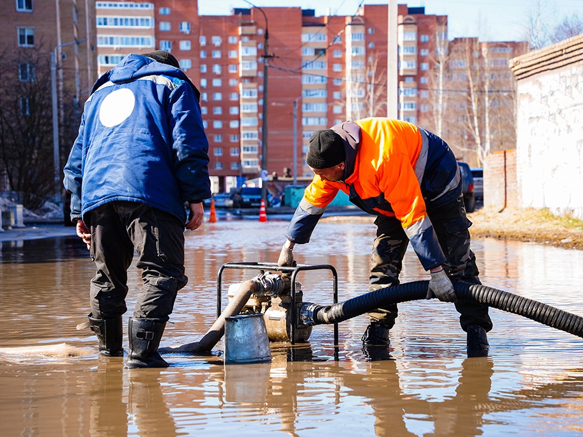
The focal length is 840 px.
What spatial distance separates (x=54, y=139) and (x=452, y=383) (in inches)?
1318

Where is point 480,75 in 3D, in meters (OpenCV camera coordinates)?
(13.14, -9.96, 58.41)

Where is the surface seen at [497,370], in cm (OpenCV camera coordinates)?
(114, 84, 463)

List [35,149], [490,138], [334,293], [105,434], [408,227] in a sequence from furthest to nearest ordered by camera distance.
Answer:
[490,138] > [35,149] > [334,293] > [408,227] > [105,434]

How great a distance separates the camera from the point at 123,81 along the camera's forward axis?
488 centimetres

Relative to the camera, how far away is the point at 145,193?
4.57 m

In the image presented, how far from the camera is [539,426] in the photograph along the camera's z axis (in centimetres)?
348

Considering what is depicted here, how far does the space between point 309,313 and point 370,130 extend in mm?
1290

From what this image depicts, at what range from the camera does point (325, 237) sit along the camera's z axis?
1870 cm

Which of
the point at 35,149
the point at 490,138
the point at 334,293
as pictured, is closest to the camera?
the point at 334,293

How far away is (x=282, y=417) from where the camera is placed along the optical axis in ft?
12.0

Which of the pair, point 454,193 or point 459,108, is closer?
point 454,193

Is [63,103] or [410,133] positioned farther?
[63,103]

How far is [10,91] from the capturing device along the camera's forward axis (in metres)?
40.2

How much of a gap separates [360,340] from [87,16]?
72.0 metres

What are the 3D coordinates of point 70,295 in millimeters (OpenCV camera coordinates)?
(-2217, 770, 8398)

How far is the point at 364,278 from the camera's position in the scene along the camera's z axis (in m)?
9.75

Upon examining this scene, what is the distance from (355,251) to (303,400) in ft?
34.1

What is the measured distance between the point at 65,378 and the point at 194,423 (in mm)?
1172

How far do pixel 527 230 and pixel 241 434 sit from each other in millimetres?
15785

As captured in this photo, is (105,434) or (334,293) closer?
(105,434)

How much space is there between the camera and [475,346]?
5.24m

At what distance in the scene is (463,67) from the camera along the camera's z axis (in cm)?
6375
